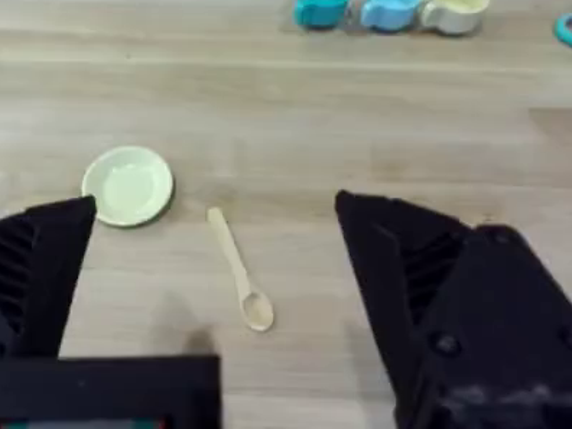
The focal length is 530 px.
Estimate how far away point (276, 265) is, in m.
0.437
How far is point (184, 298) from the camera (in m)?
0.424
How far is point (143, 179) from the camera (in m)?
0.475
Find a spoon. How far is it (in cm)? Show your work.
Pixel: (257, 314)
Endpoints: (220, 209), (264, 330)
Span in the image = sqrt((264 - 220)^2 + (330 - 209)^2) = 129 px
Actual span: about 10.7 cm
Depth = focal length * actual span / span in the image = 530 * 10.7 / 129 = 44.0 cm
